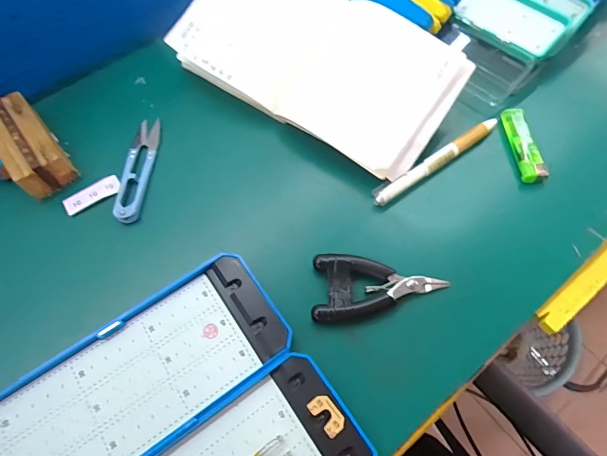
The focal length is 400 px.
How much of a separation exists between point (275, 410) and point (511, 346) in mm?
843

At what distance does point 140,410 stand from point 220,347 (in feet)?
0.203

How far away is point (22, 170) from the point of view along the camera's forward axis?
302 mm

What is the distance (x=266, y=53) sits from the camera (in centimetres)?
35.7

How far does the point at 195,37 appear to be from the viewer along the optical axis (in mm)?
352

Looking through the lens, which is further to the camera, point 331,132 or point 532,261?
point 331,132

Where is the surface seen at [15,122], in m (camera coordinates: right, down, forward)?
(-0.237, -0.086, 0.322)

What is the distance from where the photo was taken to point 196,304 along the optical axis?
0.933 ft

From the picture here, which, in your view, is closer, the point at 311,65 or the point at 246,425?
the point at 246,425

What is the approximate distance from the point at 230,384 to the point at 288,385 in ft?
0.125

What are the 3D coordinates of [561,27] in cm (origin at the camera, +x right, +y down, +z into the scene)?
(24.3, -18.9, 37.7)

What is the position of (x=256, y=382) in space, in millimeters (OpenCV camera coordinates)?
(-31, 102, 261)

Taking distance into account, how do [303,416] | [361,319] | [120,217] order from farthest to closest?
1. [120,217]
2. [361,319]
3. [303,416]

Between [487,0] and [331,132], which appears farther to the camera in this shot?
[487,0]

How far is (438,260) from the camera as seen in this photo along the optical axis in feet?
0.989

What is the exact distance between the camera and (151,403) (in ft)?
0.836

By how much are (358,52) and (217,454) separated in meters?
0.330

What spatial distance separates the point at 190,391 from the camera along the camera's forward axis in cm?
25.9

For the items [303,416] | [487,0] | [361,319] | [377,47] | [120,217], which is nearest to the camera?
[303,416]

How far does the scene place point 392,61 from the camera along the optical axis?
1.126 ft

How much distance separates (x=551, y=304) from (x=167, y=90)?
37.1 cm

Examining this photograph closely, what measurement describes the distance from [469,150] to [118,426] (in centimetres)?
34.4

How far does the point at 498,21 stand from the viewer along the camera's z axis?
1.281 feet
